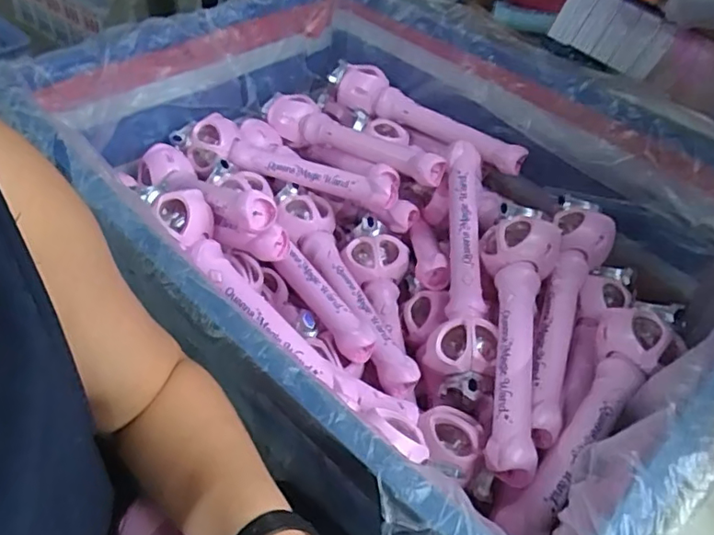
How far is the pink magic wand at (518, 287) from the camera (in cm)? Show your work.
Endpoints: (531, 215), (503, 483)
Physical size ≈ 30.5 cm
Size in the image = √((531 − 503)² + (483 − 215)²) = 269 px
Focal length ≈ 570 px
Depth = focal length × physical size ÷ size in the image = 570 × 30.5 ÷ 269 = 64.6 cm
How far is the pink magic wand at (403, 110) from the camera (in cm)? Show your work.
Endpoints: (330, 74), (526, 155)
Physical size ≈ 33.8 cm
Size in the image = √((526 − 330)² + (155 − 74)²) = 212 px
Depth = focal length × physical size ÷ size in the image = 570 × 33.8 ÷ 212 = 90.9 cm
